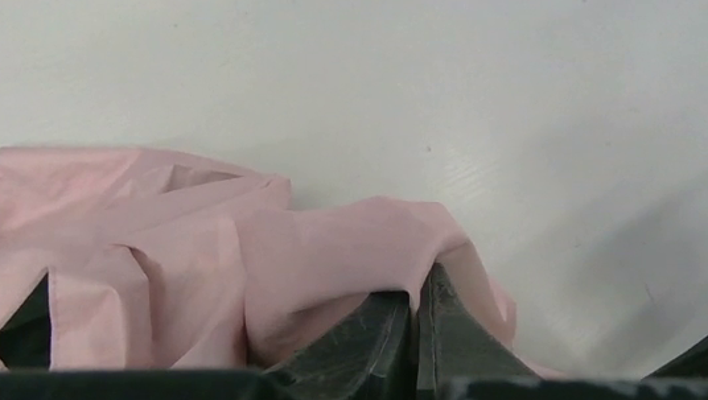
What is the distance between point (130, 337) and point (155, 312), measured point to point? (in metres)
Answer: 0.015 metres
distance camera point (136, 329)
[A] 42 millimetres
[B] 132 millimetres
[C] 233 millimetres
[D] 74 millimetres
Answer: [C]
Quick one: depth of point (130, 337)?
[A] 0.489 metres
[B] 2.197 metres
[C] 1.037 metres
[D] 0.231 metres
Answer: [D]
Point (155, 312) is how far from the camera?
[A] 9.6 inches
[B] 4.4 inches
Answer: [A]
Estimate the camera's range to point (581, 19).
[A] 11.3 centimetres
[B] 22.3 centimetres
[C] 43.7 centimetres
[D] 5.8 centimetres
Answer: [C]
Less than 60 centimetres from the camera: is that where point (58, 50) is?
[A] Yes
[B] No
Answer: [A]
